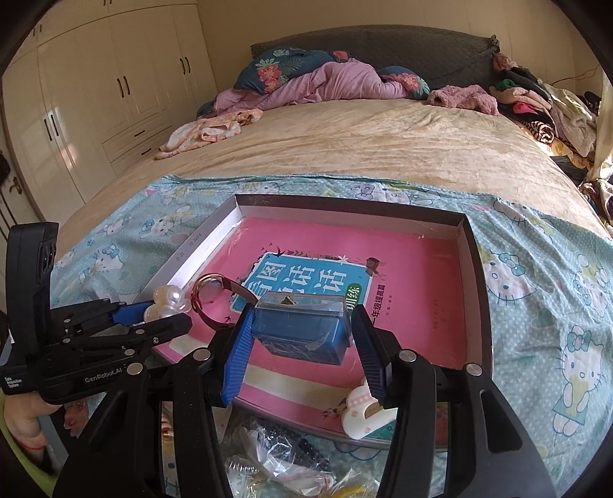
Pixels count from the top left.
**Which object lies further away from the lens, the surface at x=256, y=241 or the surface at x=399, y=126?**
surface at x=399, y=126

**I'm checking: the surface at x=197, y=124 further than 170 cm from the camera? Reply YES or NO.**
NO

**From the camera, how far is the surface at x=368, y=398? Measure in cm. Leave out the unit.**
11.6

**From this vantage point, how far off is the surface at x=177, y=339? Measure in cm. Leave out the unit.**
19.3

**Quick one: depth of the surface at x=392, y=108? Measure in cm. Leave out the unit.**
84.1

